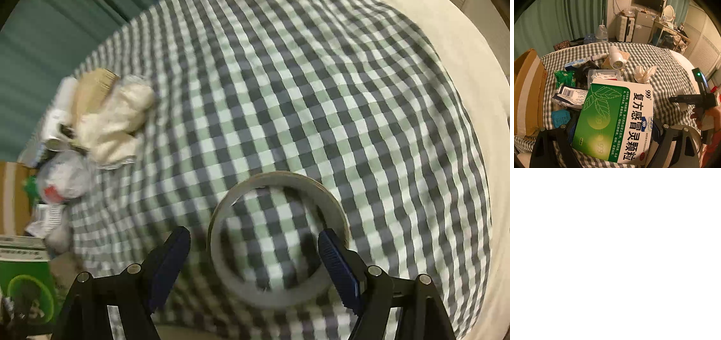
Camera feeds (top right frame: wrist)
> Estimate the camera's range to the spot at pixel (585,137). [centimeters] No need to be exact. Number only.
6
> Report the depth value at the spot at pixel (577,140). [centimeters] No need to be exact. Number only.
6
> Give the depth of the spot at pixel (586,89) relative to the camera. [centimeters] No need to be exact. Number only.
22
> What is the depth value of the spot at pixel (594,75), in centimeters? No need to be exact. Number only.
22
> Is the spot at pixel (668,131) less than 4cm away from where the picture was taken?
No.
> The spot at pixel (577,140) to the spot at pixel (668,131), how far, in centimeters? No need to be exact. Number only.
9
